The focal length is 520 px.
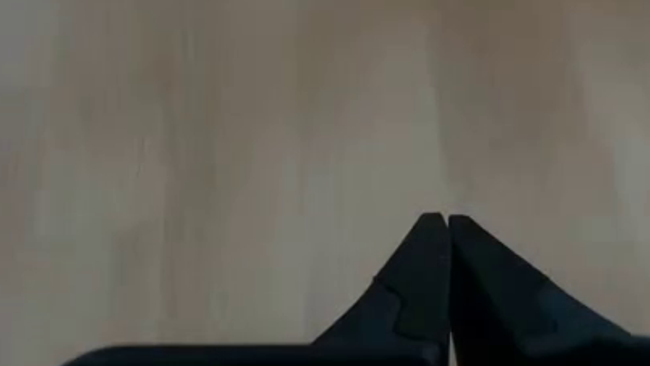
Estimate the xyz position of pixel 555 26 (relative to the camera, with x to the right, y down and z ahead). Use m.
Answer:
(0.076, -0.051, 0.161)

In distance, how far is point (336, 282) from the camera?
153 millimetres

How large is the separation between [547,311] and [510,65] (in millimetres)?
115

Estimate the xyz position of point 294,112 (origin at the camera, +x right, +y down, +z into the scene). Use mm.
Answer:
(-9, -23, 171)

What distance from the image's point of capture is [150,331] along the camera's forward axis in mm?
162

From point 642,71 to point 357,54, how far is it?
0.299 feet

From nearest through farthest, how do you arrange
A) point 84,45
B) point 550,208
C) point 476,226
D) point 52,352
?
point 476,226
point 550,208
point 52,352
point 84,45

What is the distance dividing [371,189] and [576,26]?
86 mm

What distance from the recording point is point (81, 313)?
16.8cm

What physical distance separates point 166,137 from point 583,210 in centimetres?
13.2

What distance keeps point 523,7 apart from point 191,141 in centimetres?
11.9

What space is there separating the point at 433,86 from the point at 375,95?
19 millimetres

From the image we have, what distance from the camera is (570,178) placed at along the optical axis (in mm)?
147

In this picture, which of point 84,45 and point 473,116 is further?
point 84,45

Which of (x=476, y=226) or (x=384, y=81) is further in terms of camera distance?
(x=384, y=81)

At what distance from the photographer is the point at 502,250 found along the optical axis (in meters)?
0.083

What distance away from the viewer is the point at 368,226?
6.12 inches

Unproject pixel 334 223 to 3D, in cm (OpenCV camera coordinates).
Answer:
(0.3, 1.2, 15.8)

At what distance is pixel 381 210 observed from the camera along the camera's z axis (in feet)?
0.512

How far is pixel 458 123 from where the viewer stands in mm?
158

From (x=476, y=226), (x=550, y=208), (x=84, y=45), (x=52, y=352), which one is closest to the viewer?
(x=476, y=226)

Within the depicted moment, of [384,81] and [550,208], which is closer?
[550,208]

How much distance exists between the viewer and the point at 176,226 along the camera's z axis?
16.9cm
